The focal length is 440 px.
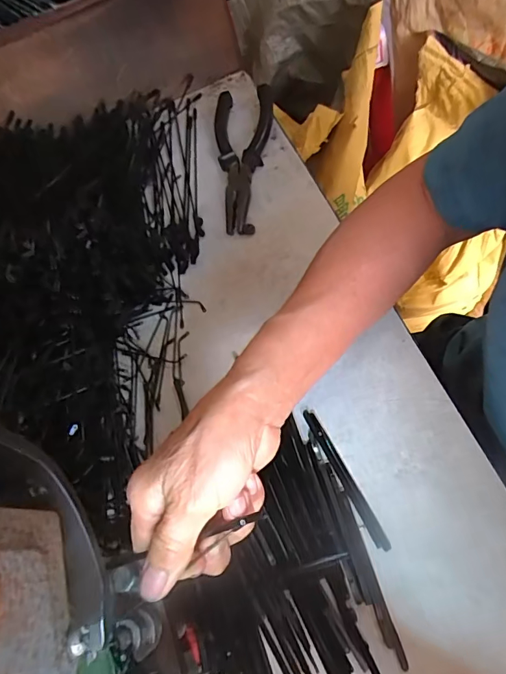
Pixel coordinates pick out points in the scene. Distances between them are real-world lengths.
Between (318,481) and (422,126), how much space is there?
713mm

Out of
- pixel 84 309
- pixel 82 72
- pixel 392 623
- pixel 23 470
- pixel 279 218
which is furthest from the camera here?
pixel 82 72

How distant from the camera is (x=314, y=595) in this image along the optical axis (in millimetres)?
268

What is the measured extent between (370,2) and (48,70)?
15.42 inches

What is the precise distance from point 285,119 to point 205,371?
20.86 inches

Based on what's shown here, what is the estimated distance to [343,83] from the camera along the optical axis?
0.61 meters

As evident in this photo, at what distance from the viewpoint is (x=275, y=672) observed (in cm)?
25.9

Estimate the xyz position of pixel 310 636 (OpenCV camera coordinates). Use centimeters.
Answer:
(3.5, 17.6, 26.2)

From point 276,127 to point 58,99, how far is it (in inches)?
9.04

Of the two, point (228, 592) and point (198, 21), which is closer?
point (228, 592)

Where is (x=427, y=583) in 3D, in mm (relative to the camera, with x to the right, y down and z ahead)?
(106, 149, 260)

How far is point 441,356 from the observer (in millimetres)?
457

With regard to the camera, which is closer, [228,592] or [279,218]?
[228,592]

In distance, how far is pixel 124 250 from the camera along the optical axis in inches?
15.23

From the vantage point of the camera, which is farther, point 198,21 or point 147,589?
point 198,21

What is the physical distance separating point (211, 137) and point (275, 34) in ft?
0.99

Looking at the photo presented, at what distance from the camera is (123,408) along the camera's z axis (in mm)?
358

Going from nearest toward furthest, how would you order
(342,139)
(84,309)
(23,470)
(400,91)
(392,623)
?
1. (23,470)
2. (392,623)
3. (84,309)
4. (342,139)
5. (400,91)

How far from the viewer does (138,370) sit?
36.9cm

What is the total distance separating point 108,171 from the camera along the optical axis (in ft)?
1.46

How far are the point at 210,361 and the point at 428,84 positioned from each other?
2.525ft

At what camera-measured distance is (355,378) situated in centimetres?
31.8

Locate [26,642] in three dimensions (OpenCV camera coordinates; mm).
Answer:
(-64, 88, 138)
